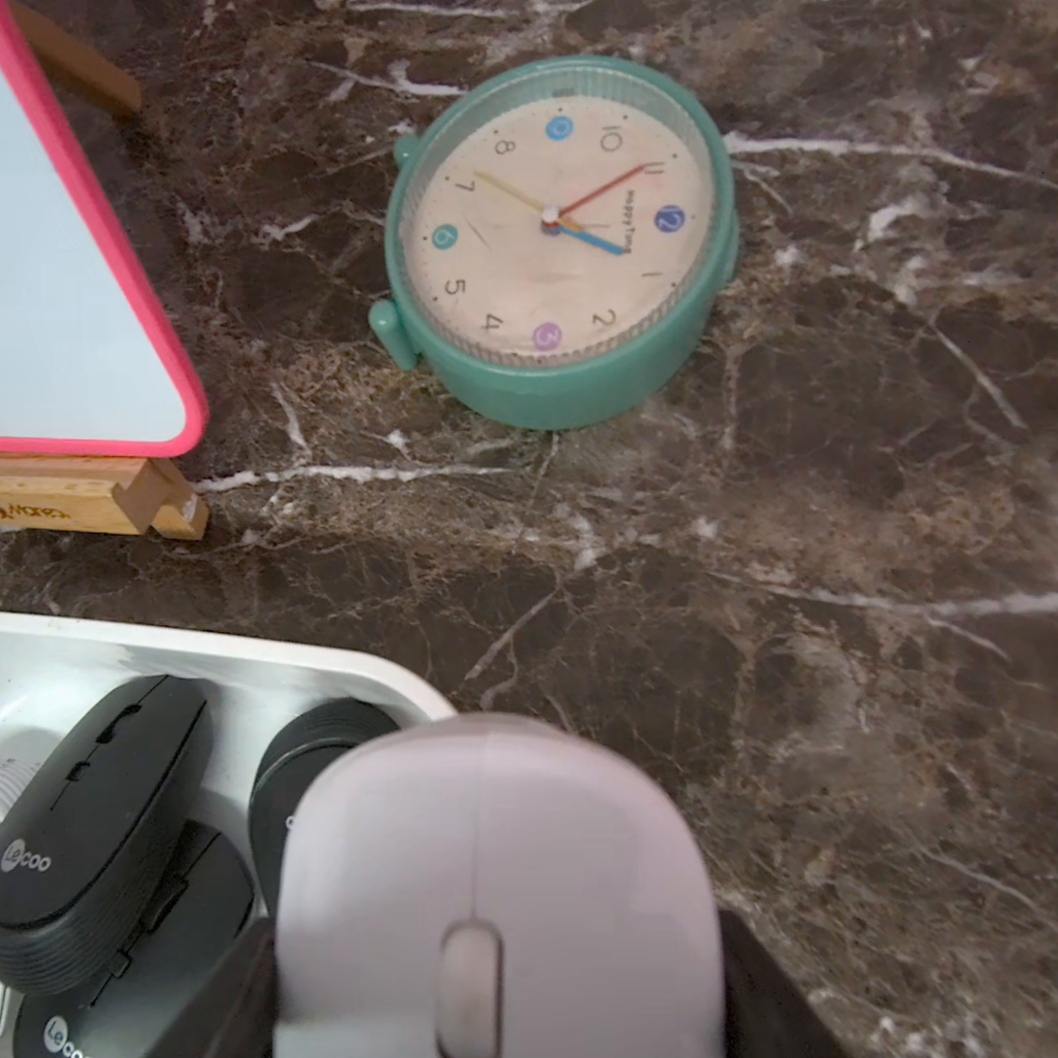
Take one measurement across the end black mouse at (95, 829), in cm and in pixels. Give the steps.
True size ≈ 5.3 cm
Opposite edges: (23, 792), (166, 866)
Apparent size = √((166 − 23)² + (866 − 792)²) = 161 px
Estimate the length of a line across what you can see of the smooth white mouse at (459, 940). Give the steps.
True size ≈ 5.3 cm
Opposite edges: (276, 940), (719, 940)
Apparent size = 719 − 276 = 443 px
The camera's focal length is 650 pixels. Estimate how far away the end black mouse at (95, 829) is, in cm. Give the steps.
Depth = focal length × true size ÷ apparent size = 650 × 5.3 ÷ 161 = 21.4 cm
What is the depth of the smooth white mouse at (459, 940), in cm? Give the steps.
Depth = focal length × true size ÷ apparent size = 650 × 5.3 ÷ 443 = 7.8 cm
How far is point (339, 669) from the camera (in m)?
0.180
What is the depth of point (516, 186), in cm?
24.6
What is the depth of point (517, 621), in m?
0.242
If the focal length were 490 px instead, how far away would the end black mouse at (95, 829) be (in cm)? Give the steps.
Depth = focal length × true size ÷ apparent size = 490 × 5.3 ÷ 161 = 16.1 cm
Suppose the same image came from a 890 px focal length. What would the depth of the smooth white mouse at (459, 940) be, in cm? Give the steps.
Depth = focal length × true size ÷ apparent size = 890 × 5.3 ÷ 443 = 10.6 cm
